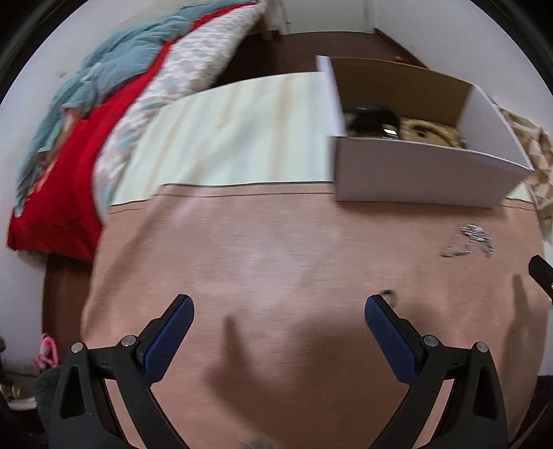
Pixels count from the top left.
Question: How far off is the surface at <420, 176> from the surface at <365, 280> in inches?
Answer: About 3.2in.

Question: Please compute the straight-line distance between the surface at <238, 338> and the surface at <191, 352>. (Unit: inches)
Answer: About 1.7in.

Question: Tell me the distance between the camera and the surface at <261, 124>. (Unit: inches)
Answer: About 8.1in.

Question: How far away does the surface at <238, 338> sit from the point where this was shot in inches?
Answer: About 5.5in.

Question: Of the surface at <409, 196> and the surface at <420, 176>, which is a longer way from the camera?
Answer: The surface at <409, 196>.

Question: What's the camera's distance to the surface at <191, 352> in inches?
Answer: About 5.5in.

